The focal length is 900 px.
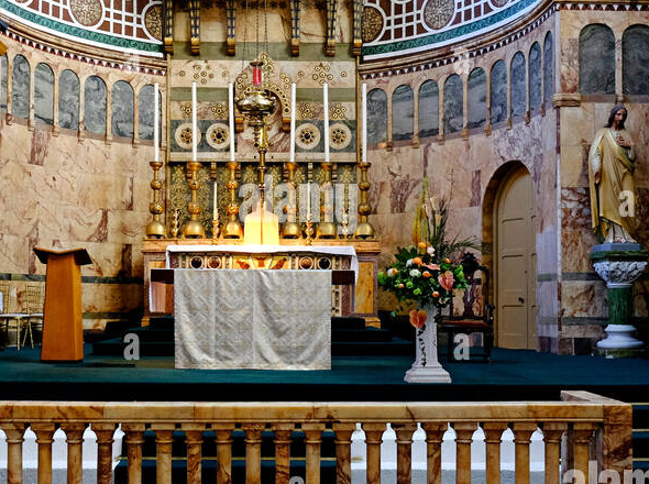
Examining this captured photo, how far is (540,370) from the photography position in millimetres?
9260

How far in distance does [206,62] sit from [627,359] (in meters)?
8.98

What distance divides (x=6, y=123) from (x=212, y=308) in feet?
21.5

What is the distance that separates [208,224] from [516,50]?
5666mm

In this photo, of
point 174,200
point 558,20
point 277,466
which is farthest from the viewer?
point 174,200

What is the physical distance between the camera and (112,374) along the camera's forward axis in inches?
316

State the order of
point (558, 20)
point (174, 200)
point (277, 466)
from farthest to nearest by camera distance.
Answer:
point (174, 200)
point (558, 20)
point (277, 466)

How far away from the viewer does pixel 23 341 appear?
13.0 metres

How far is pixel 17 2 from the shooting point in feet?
46.1

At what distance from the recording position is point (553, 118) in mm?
12891

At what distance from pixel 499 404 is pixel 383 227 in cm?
1104

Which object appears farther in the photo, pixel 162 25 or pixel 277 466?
pixel 162 25

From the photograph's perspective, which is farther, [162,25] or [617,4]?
[162,25]

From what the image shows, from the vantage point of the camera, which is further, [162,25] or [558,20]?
[162,25]

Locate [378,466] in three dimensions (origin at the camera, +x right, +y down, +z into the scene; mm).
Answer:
(265, 1110, 4445)

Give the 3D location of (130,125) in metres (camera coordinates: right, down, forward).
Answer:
(-3.36, -2.00, 15.51)

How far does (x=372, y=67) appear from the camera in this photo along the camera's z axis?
52.8 feet

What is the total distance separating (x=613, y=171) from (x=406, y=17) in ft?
18.2

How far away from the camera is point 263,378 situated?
758 cm

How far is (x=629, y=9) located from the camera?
13.0 meters

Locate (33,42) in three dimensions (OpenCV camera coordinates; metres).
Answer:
(-4.60, -3.15, 14.19)

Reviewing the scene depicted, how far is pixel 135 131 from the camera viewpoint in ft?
51.1

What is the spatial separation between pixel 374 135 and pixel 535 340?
470 cm
